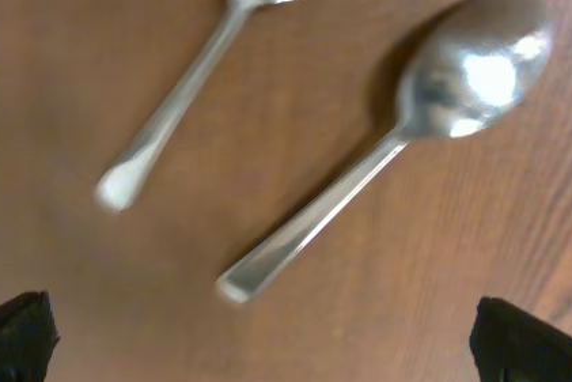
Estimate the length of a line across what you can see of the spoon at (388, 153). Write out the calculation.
True span ≈ 18.8 cm
Edge pixels: (239, 303), (540, 2)
Span in pixels = √((540 − 239)² + (303 − 2)²) = 426 px
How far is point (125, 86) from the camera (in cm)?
21.5
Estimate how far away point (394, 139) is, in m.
0.189
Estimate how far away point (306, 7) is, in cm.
18.5
